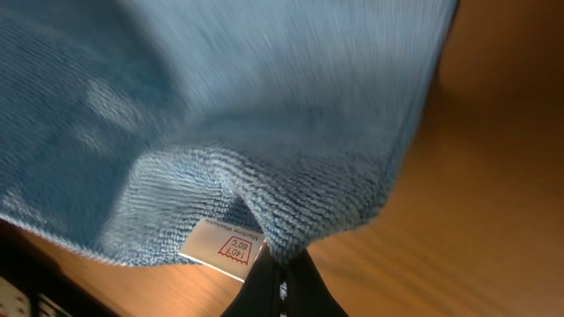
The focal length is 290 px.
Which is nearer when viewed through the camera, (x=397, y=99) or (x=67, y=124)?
(x=397, y=99)

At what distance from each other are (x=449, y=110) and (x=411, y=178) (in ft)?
0.111

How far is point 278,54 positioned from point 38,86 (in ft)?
0.455

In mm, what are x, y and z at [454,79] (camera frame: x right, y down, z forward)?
(69, -31, 112)

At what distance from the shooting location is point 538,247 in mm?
124

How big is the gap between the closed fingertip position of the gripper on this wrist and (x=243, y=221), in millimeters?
35

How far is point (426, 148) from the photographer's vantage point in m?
0.125

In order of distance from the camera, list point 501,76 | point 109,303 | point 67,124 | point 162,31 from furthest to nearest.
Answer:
point 109,303
point 67,124
point 162,31
point 501,76

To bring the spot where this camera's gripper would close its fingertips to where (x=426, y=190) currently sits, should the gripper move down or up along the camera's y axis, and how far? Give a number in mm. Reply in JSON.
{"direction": "up", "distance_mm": 19}

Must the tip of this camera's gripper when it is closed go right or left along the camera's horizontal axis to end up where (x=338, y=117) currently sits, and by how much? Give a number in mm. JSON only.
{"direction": "right", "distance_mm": 27}

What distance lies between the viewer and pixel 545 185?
0.114 meters

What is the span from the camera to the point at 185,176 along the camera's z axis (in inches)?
5.81

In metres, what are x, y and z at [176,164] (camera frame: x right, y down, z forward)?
(-0.054, 0.004, 0.150)

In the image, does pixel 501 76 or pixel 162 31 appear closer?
pixel 501 76

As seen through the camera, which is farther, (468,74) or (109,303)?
(109,303)

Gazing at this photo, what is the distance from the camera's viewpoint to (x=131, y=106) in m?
0.163

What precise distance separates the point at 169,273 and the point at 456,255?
0.645 feet

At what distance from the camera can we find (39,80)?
0.159m

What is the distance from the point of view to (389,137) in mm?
125

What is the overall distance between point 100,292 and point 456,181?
316 millimetres

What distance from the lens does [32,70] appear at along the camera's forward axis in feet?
0.518

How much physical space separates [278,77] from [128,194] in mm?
111

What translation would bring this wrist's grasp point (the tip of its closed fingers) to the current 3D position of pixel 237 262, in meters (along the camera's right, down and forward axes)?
(-0.016, 0.006, 0.014)

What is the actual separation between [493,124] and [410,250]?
0.233ft

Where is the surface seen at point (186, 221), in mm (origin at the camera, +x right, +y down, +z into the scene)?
(-46, 32, 142)

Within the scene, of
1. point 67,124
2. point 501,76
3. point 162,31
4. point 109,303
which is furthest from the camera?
point 109,303

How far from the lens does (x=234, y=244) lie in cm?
11.6
